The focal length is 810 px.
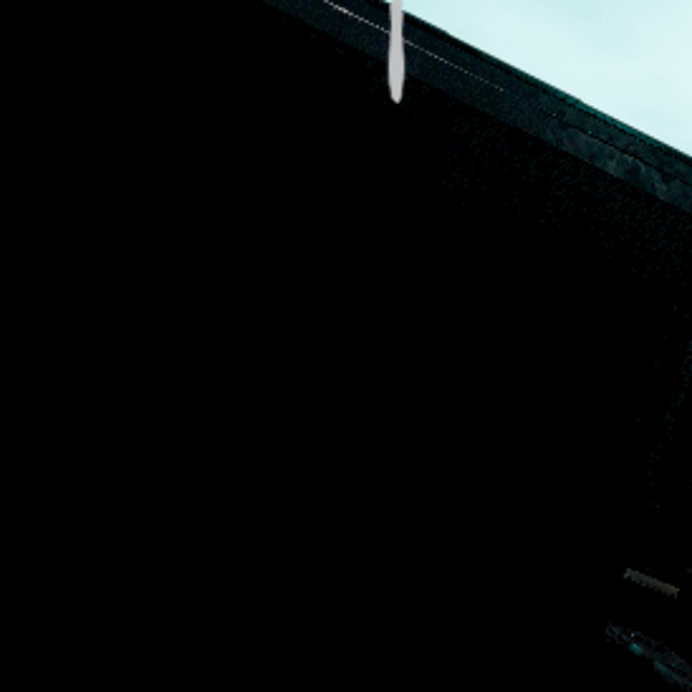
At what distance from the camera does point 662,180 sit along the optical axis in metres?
3.17

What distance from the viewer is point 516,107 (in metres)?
3.06

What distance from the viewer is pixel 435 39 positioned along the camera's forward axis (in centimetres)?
304

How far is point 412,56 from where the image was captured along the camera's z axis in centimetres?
298
